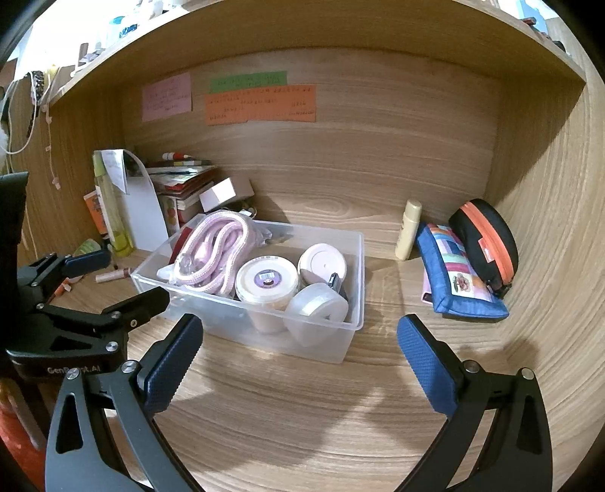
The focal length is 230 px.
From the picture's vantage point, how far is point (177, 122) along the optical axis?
1.209 ft

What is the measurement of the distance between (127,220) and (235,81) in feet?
1.078

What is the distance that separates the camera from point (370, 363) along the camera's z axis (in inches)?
8.73

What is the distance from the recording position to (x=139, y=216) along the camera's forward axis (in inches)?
13.91

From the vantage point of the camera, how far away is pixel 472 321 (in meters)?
0.251

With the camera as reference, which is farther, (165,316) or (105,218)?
(105,218)

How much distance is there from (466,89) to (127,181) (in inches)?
23.12

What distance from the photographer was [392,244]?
411 mm

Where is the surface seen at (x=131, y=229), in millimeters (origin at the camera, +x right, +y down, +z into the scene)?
(-337, -45, 379)

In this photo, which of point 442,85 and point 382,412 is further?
point 442,85

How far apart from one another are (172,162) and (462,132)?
0.508 metres

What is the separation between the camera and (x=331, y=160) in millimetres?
361

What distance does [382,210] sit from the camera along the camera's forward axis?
15.20 inches

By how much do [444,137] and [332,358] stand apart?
35.8cm

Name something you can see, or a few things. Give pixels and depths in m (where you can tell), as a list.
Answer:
- clear lidded pot [317, 307]
- blue pencil pouch [458, 280]: 0.237 m
- small cream bottle [408, 231]: 0.338 m

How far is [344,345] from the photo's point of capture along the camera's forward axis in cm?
20.1

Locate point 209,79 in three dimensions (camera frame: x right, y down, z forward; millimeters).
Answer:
(-161, -310, 313)
